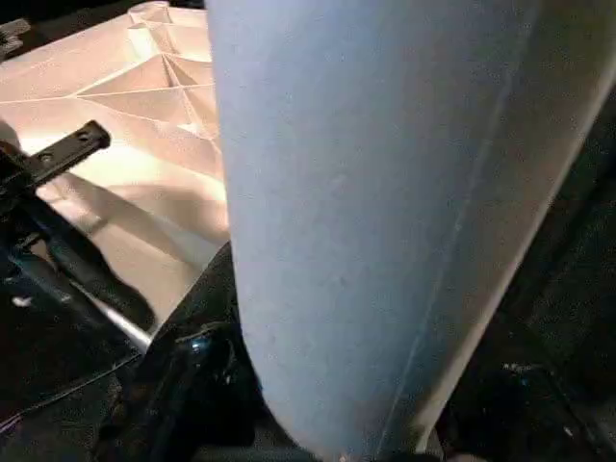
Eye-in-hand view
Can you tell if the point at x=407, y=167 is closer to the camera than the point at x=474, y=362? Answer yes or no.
Yes.

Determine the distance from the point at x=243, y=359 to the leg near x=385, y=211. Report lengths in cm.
4.5 cm.

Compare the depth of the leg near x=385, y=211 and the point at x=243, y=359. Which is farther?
The point at x=243, y=359.

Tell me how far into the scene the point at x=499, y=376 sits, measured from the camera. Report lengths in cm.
6.6 cm.

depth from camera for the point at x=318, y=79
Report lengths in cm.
4.2 cm.

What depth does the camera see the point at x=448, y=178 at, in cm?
4.5 cm.

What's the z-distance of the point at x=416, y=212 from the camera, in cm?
4.7 cm.

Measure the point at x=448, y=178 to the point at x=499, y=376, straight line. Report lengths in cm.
4.2 cm.

